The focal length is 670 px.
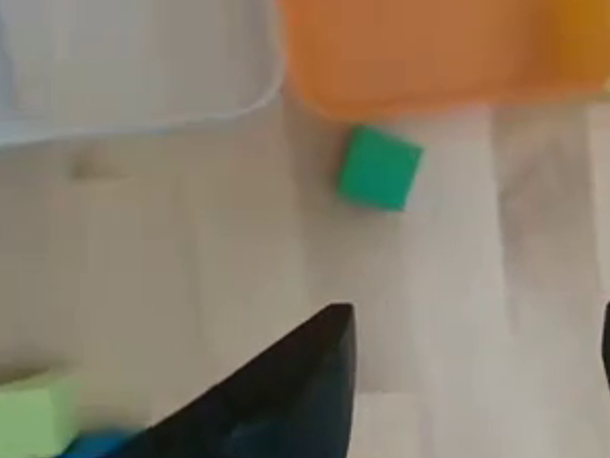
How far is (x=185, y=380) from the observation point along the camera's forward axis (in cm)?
31.3

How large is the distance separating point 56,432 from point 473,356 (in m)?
0.183

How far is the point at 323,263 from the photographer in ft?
1.012

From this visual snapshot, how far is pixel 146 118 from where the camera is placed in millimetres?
304

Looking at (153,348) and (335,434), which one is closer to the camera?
(335,434)

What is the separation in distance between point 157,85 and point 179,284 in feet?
0.288

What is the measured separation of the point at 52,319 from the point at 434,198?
0.582ft

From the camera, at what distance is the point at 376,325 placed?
31.0 centimetres

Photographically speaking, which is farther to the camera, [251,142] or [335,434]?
[251,142]

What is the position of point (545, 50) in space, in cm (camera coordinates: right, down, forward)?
(11.2, -8.3, 29.7)

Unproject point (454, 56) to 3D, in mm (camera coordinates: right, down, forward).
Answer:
(69, -79, 299)

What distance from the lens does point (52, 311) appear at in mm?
312

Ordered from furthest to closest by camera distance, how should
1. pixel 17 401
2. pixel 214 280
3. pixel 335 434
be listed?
1. pixel 214 280
2. pixel 17 401
3. pixel 335 434

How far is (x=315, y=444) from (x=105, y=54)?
10.16 inches

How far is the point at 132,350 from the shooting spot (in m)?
0.313

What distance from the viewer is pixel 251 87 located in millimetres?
302

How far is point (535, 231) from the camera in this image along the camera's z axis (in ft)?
1.001

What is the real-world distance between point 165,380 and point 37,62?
0.485 ft

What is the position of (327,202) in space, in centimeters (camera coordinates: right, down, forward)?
(1.1, -1.2, 30.6)

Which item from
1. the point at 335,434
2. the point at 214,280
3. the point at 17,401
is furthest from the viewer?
the point at 214,280

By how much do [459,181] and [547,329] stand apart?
0.276 ft

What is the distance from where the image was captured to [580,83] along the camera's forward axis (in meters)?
0.267
